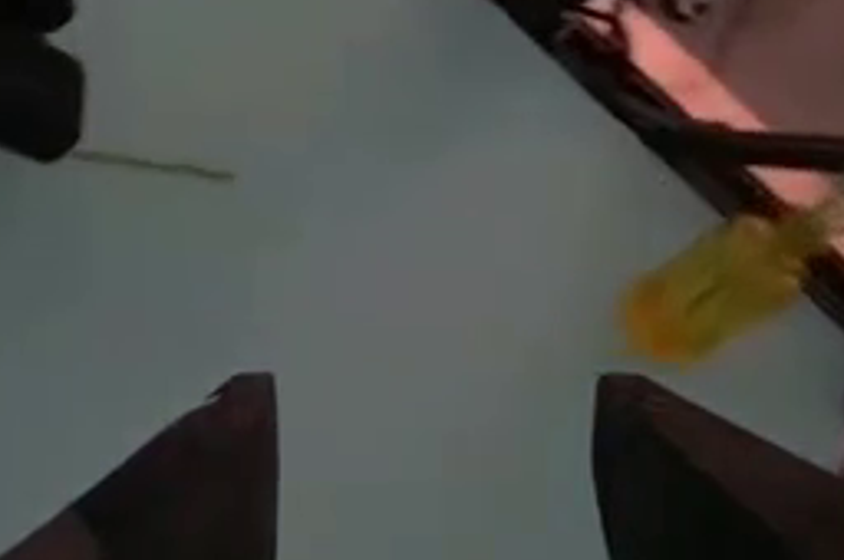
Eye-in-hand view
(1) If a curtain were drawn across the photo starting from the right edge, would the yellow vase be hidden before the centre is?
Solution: yes
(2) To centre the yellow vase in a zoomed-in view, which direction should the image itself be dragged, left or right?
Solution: left
